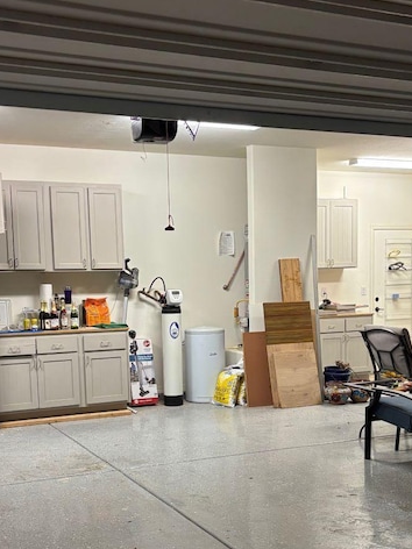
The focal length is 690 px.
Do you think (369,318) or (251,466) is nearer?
(251,466)

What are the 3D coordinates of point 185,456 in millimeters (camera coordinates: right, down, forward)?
(-173, 1552, 5714)

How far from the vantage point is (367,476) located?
16.3ft

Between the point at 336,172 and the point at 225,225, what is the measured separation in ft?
7.10

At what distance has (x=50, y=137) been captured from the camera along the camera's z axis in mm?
7780

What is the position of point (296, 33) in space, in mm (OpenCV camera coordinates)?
(318, -843, 2545)

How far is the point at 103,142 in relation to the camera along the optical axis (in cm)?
810

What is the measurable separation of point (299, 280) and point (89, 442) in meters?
3.55

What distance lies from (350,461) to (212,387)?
326 cm

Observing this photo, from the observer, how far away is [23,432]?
6980 mm

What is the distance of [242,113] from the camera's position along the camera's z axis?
3303 mm

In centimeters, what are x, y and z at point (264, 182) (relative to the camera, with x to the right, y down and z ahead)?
(72, -111, 855)

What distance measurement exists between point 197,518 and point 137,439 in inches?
95.6

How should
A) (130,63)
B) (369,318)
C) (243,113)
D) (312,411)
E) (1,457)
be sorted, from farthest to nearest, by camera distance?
(369,318), (312,411), (1,457), (243,113), (130,63)

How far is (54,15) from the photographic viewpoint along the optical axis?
231cm

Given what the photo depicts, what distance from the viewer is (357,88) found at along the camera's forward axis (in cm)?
314

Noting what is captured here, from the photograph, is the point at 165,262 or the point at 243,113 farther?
the point at 165,262

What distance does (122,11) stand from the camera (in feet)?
7.54

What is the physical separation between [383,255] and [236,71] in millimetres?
8232

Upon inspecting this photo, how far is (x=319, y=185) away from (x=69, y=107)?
756 cm

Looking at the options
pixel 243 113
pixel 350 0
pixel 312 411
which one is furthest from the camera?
pixel 312 411

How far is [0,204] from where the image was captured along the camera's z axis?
23.2ft

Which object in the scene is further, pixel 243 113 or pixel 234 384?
pixel 234 384
